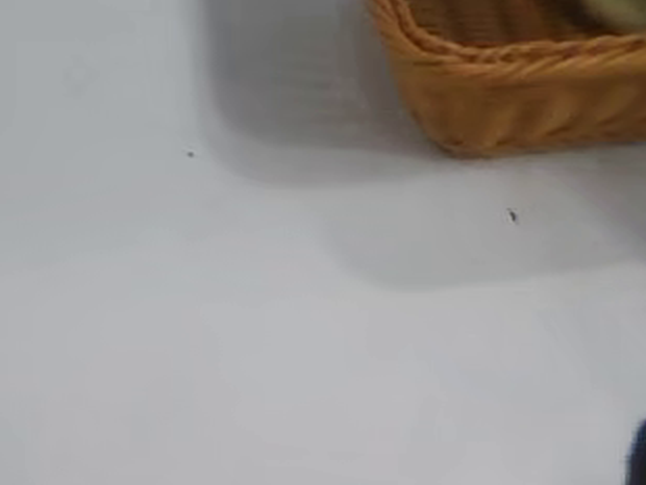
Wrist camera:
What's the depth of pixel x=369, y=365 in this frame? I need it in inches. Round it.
Depth: 15 in.
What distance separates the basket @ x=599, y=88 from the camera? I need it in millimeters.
392 mm.
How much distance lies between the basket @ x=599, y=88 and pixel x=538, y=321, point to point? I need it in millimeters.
roughly 87 mm
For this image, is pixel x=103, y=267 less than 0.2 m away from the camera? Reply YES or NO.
NO
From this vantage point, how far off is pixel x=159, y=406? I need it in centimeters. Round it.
It's about 37 cm away.
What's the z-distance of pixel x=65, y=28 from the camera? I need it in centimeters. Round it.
I'd estimate 48 cm.
